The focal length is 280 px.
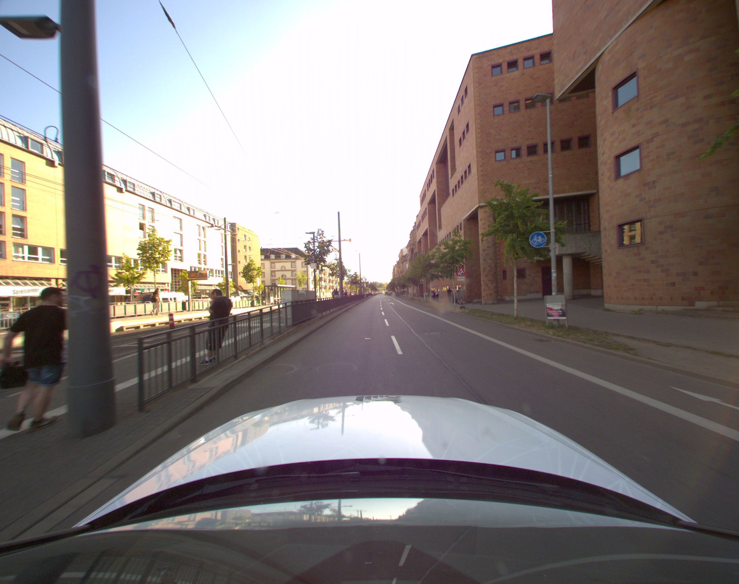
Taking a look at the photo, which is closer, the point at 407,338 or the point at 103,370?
the point at 103,370

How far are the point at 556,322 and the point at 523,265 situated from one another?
17163 mm

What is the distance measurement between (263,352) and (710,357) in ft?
32.6

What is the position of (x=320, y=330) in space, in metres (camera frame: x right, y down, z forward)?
(-2.23, 1.64, 11.35)

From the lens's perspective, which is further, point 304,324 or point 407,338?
point 304,324

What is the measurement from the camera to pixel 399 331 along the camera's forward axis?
431 inches

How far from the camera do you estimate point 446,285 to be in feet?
122

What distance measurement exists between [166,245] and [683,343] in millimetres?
25668

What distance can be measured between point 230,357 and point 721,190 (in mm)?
17934

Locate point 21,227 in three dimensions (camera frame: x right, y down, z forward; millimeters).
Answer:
(-37117, -6555, 29042)

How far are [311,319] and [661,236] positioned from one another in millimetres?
15770

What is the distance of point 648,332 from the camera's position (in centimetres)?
843

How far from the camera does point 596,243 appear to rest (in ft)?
64.6

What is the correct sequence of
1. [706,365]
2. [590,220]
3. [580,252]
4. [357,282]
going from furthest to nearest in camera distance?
[357,282]
[590,220]
[580,252]
[706,365]

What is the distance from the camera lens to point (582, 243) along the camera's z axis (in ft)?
65.4

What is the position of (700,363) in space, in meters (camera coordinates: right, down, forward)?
(6.50, 1.43, 5.52)

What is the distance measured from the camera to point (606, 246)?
14526mm

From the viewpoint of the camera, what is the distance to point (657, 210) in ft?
39.2

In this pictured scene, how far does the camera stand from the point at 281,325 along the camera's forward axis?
8.99 meters

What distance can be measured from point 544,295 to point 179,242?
59.0 m

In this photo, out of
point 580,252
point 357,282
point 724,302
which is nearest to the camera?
point 724,302

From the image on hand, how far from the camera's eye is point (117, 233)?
37755 millimetres

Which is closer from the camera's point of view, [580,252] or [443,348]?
[443,348]
